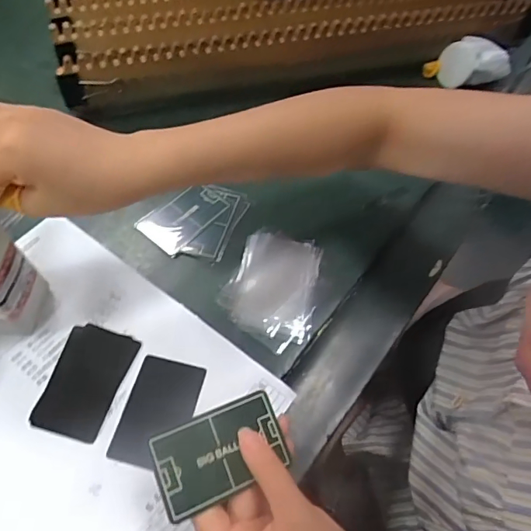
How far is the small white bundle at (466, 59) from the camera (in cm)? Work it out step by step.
Endpoints: (423, 69), (509, 56)
Actual size: about 11.0 cm
Size in the image = sqrt((509 - 423)^2 + (69 - 56)^2) = 87 px
Focal length: about 470 px
Distance = focal length * actual size / size in the image = 470 * 11.0 / 87 = 59.4 cm
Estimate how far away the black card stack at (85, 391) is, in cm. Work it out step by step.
Endpoints: (111, 330), (59, 434)
Actual size: about 9.5 cm
Size in the image = sqrt((111 - 59)^2 + (434 - 330)^2) = 116 px
Distance = focal length * actual size / size in the image = 470 * 9.5 / 116 = 38.5 cm
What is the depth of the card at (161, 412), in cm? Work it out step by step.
Endpoints: (178, 362), (137, 466)
Actual size: about 9.0 cm
Size in the image = sqrt((178 - 137)^2 + (466 - 362)^2) = 112 px
Distance = focal length * actual size / size in the image = 470 * 9.0 / 112 = 37.8 cm
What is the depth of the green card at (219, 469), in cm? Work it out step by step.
Endpoints: (156, 483), (279, 424)
Actual size: about 8.7 cm
Size in the image = sqrt((279 - 156)^2 + (483 - 424)^2) = 136 px
Distance = focal length * actual size / size in the image = 470 * 8.7 / 136 = 30.1 cm
